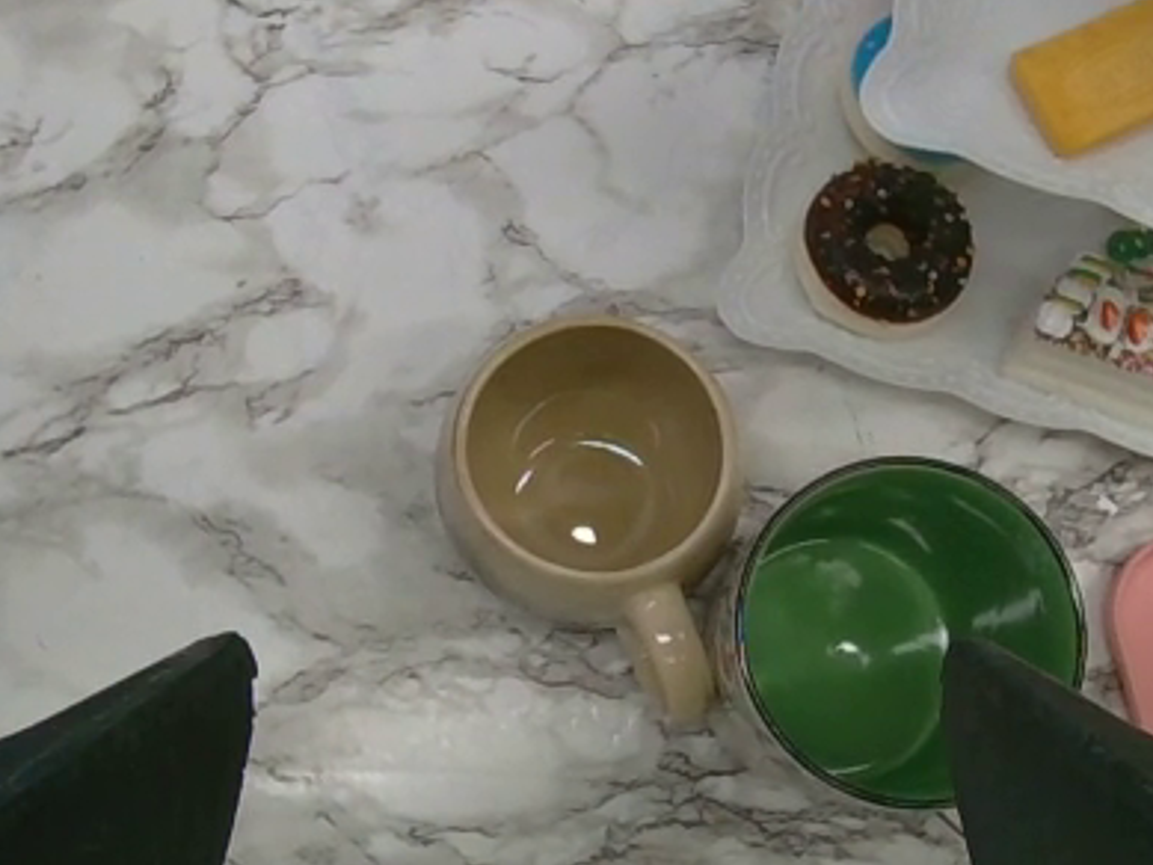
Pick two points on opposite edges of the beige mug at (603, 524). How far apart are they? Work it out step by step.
Physical size ≈ 9.1 cm
Edges: (539, 612), (711, 378)
Size in pixels = √((711 - 539)² + (612 - 378)²) = 290 px
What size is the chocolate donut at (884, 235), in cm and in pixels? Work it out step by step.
Physical size ≈ 6.4 cm
Edges: (804, 244), (970, 244)
Size in pixels = 970 - 804 = 166 px
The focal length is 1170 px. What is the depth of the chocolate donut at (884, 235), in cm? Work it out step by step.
Distance from the camera = focal length · physical size / size in pixels = 1170 · 6.4 / 166 = 45.1 cm
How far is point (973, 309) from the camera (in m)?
0.45
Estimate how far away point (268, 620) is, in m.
0.42
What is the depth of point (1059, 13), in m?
0.34
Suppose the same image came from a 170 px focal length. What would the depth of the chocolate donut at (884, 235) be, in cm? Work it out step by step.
Distance from the camera = focal length · physical size / size in pixels = 170 · 6.4 / 166 = 6.6 cm
